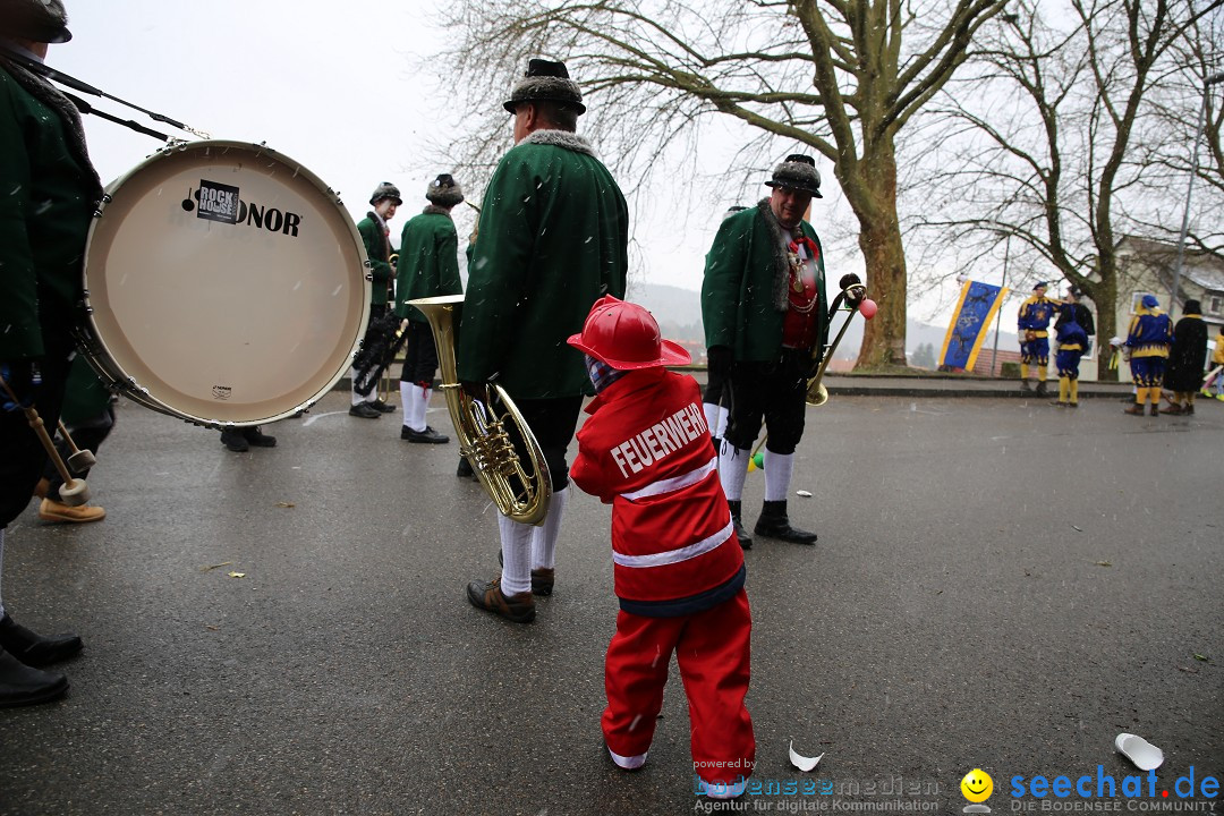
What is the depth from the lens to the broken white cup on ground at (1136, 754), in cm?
244.2
